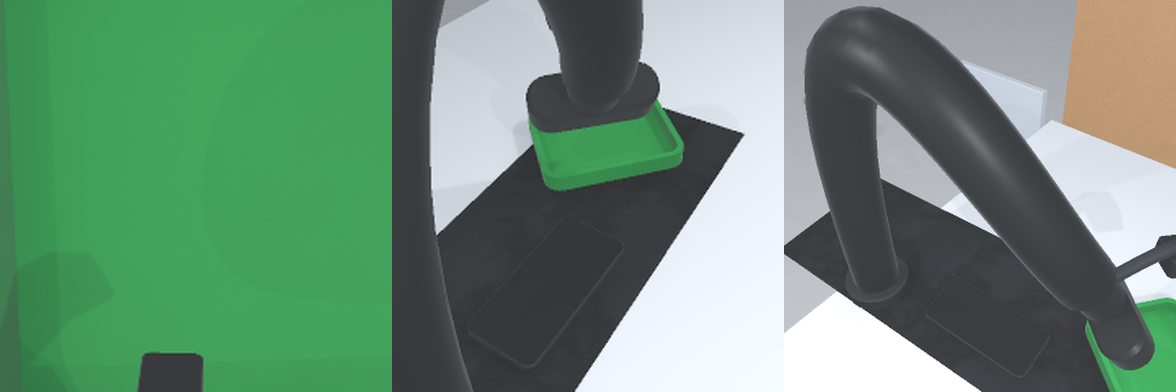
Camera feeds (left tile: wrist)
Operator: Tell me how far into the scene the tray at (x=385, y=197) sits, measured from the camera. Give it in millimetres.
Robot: 160
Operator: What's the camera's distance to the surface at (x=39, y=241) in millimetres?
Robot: 162
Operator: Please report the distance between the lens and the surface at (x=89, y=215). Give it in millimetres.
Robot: 161
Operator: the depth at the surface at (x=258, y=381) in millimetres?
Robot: 161
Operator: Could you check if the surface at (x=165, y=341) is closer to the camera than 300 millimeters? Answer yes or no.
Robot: yes
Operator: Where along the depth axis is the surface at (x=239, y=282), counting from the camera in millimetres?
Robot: 161
